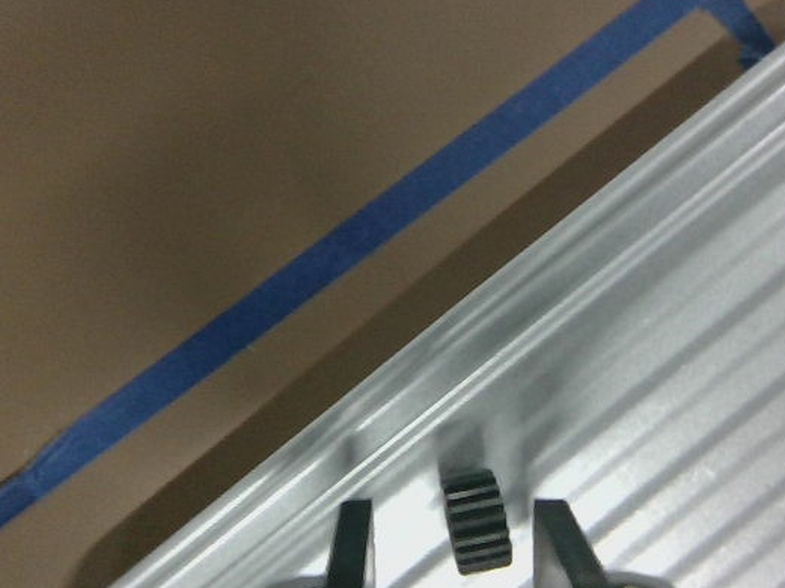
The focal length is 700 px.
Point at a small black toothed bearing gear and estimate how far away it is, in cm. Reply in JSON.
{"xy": [473, 495], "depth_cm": 15.4}
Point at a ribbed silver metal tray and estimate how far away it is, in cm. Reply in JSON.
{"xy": [666, 367], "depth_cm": 17.1}
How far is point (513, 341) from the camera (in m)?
0.170
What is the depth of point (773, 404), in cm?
17.1
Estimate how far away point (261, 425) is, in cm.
17.0
